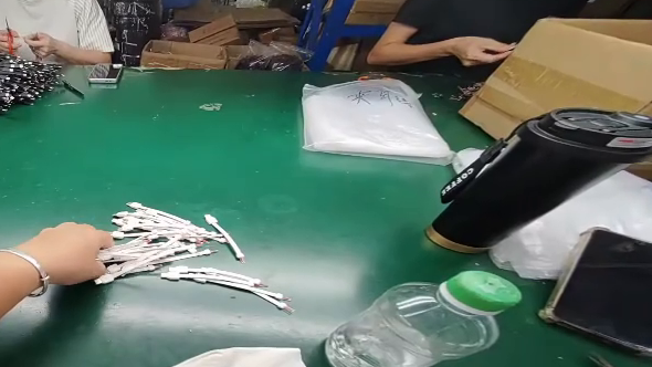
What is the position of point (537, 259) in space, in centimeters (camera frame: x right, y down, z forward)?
(21.6, 12.2, 54.0)

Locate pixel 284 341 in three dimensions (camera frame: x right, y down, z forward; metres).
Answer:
(-0.025, 0.189, 0.319)

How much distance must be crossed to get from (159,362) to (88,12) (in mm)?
1303

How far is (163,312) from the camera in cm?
30.1

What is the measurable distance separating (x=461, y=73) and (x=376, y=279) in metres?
0.99

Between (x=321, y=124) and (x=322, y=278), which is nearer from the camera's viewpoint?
(x=322, y=278)

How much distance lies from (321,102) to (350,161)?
0.703 feet

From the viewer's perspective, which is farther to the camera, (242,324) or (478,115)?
(478,115)

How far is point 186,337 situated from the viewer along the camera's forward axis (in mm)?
284

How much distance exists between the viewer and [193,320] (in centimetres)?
30.5

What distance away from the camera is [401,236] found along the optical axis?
0.55 metres

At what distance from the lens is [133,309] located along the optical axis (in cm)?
29.1

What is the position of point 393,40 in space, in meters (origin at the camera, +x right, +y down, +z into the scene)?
(0.143, -0.512, 1.302)

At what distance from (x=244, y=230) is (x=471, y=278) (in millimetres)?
260

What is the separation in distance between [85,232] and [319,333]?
0.26 metres

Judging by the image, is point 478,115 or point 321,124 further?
point 478,115

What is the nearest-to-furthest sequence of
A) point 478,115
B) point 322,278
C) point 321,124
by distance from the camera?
point 322,278
point 321,124
point 478,115

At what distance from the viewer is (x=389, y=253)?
502mm

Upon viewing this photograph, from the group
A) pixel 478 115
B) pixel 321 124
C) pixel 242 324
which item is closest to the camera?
pixel 242 324

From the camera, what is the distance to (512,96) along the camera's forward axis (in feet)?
2.92

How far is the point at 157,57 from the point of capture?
5.906 ft

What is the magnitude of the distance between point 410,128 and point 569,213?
325 mm

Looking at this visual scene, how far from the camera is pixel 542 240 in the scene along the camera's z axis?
54.3cm
